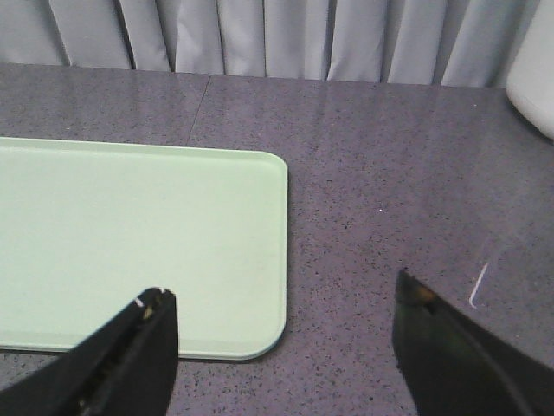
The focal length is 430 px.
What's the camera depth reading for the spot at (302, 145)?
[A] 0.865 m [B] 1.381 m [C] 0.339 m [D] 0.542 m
D

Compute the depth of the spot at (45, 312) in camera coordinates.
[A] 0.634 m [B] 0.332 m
B

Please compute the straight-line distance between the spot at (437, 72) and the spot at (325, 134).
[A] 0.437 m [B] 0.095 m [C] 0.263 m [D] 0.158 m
C

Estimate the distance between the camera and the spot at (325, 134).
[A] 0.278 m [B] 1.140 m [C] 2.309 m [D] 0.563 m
D

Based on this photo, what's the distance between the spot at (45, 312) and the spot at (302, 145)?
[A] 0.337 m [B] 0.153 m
A

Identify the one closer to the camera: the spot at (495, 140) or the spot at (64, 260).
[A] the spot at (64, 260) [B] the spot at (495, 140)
A

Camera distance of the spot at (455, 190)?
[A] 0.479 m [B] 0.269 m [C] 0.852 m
A

